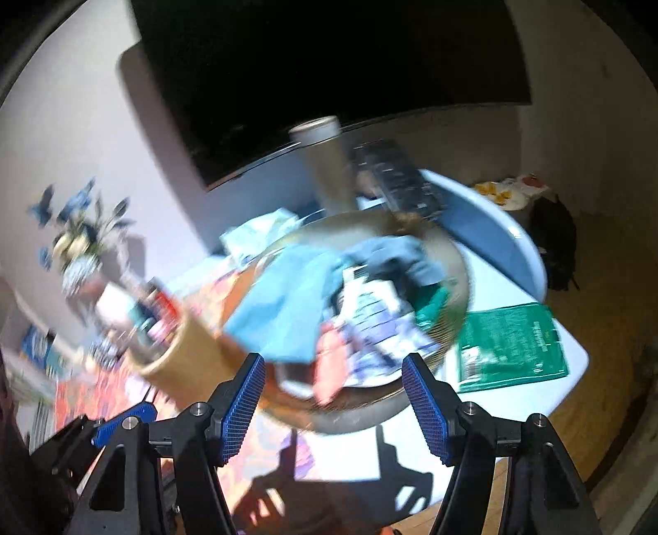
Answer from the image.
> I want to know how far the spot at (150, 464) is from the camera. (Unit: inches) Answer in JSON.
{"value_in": 1.9}
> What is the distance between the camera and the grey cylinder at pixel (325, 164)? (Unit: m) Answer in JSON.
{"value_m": 0.381}
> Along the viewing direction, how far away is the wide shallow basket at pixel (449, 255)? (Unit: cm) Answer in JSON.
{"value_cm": 25.3}
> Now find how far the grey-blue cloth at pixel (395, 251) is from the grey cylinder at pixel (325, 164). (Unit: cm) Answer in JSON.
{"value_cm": 23.3}
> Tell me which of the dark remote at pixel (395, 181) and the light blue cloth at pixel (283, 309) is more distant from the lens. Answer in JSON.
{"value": "dark remote"}
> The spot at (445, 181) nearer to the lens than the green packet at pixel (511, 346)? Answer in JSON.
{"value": false}
